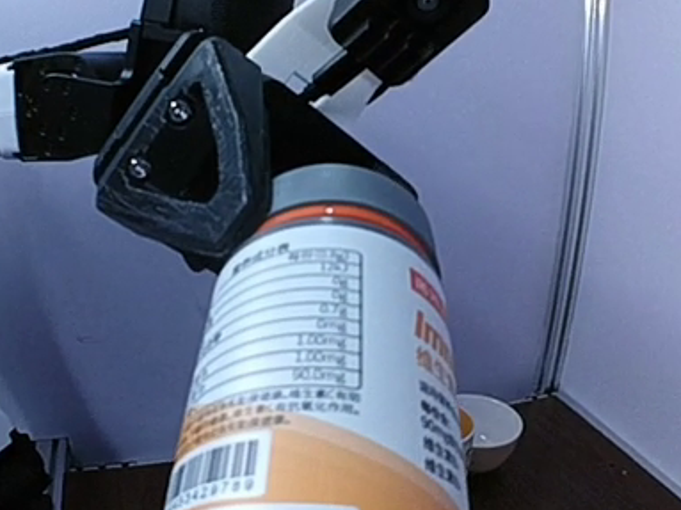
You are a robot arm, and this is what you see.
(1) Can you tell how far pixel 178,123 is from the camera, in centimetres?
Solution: 17.1 centimetres.
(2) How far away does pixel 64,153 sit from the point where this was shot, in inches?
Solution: 11.3 inches.
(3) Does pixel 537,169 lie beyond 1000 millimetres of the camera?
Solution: No.
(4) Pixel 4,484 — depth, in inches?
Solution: 17.0 inches.
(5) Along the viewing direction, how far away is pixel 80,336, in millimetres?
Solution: 671 millimetres.
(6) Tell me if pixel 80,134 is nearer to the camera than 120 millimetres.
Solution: No.
